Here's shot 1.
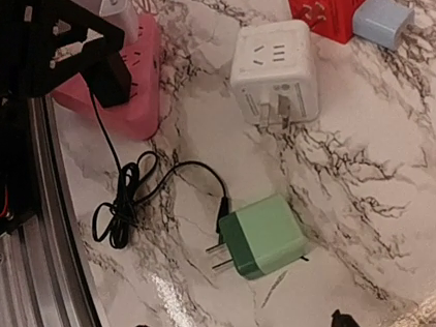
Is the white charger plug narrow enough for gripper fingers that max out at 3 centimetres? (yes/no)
No
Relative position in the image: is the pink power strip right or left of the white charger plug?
Left
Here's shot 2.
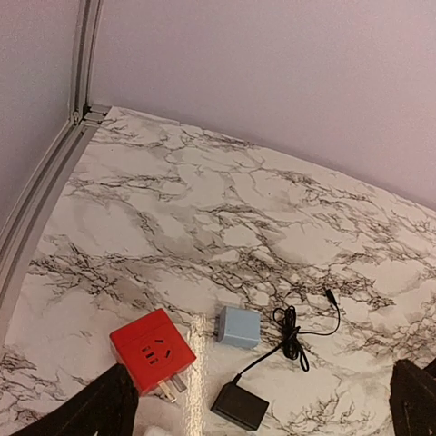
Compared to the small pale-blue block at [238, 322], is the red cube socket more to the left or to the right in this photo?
Left
